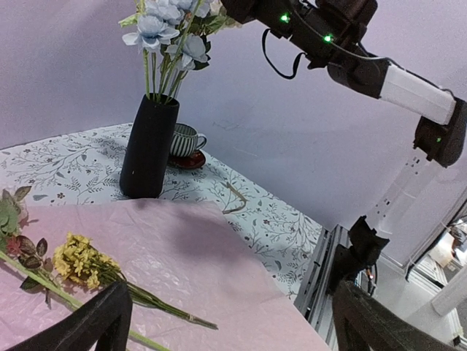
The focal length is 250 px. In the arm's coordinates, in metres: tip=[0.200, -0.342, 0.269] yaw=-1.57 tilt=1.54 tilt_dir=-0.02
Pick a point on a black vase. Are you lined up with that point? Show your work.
Black vase: pixel (147, 156)
Spot straight below the gripper: below the image
Error right in the image ≈ -0.114 m
Error up in the image ≈ 0.356 m
Image right, in the arm's axes = (cos(yaw), sin(yaw)) = (cos(-1.57), sin(-1.57)) = (0.001, -1.000)
Image up, in the arm's axes = (-sin(yaw), cos(yaw)) = (1.000, 0.001)
Move = error right × image right + error up × image up = -0.114 × (0.001, -1.000) + 0.356 × (1.000, 0.001) = (0.356, 0.114) m
Goal = tip + move = (0.200, -0.342) + (0.356, 0.114) = (0.556, -0.228) m
Distance to move = √(0.356² + 0.114²) = 0.374 m
Lined up (within 0.02 m)? 0.374 ≥ 0.02, so no
